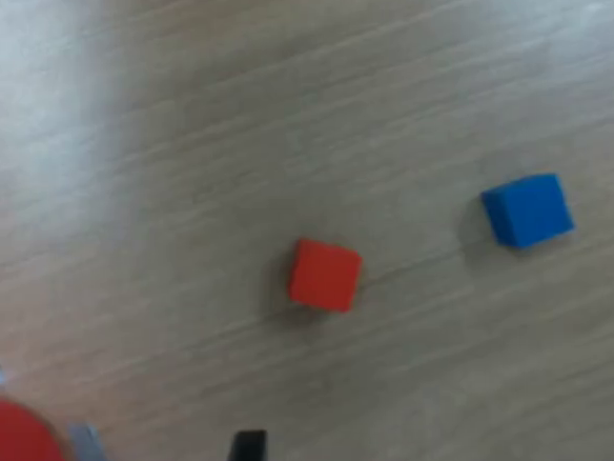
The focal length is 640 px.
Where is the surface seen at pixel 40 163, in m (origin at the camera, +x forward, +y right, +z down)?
(0.278, -0.113, -0.029)

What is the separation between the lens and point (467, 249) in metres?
0.296

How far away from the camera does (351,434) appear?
29.4 cm

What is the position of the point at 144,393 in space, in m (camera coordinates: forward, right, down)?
(0.285, -0.071, 0.071)

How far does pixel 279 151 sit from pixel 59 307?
117 mm

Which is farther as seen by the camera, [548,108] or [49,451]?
[548,108]

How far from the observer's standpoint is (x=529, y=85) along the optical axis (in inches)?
11.63

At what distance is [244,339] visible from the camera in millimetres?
288

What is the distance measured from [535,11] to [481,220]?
0.324ft

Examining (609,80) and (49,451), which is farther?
(609,80)

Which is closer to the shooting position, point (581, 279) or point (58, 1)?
point (58, 1)

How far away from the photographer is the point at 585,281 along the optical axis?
0.988ft

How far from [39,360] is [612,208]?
0.267 meters

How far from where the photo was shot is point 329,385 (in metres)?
0.292

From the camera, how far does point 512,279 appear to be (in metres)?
0.298

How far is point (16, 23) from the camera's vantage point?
275 millimetres
